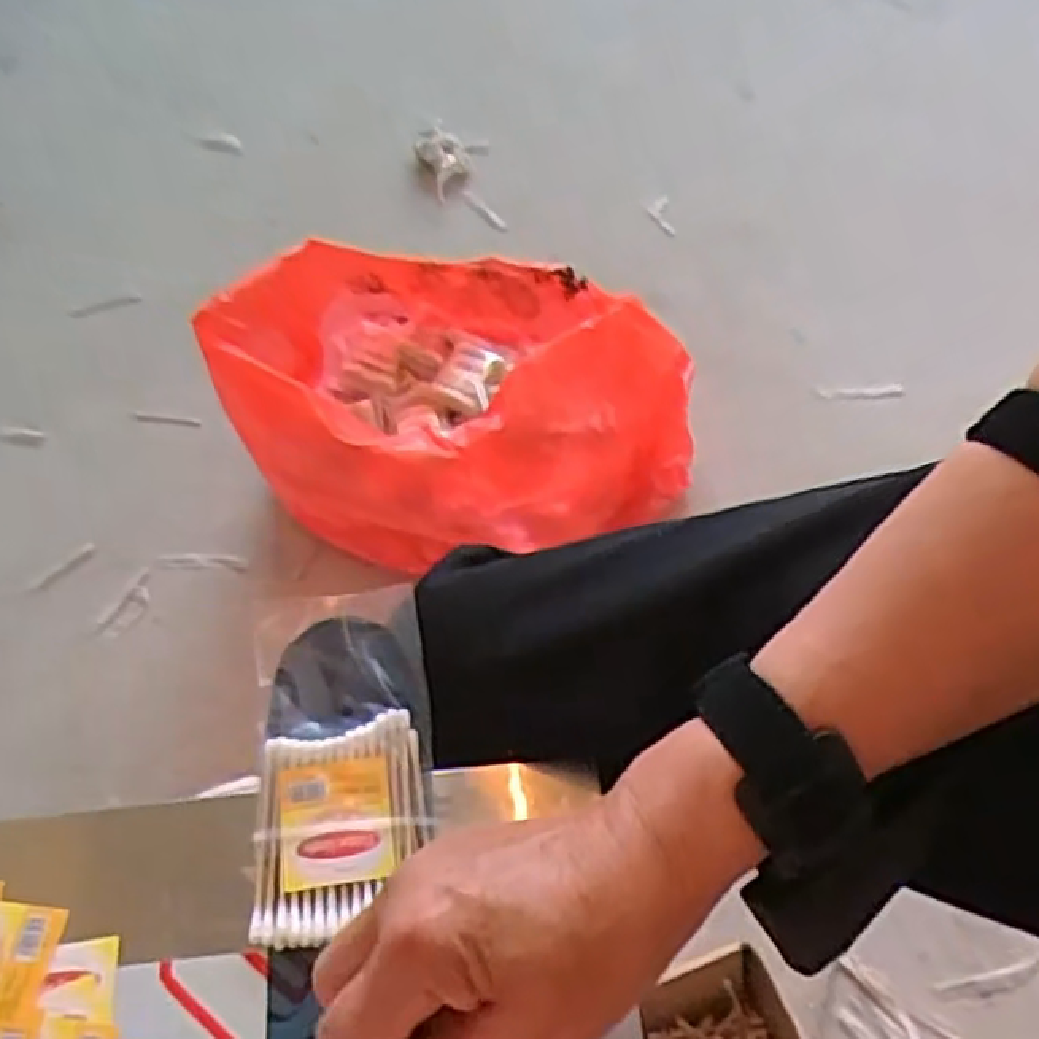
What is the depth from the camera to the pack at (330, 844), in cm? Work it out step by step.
Edges: (327, 736), (327, 942)
Physical span across the line of sight ~ 7.5 cm
Span in the image = 942 - 736 = 206 px
Focal length ~ 1020 px
Depth = focal length * physical span / span in the image = 1020 * 7.5 / 206 = 37.1 cm
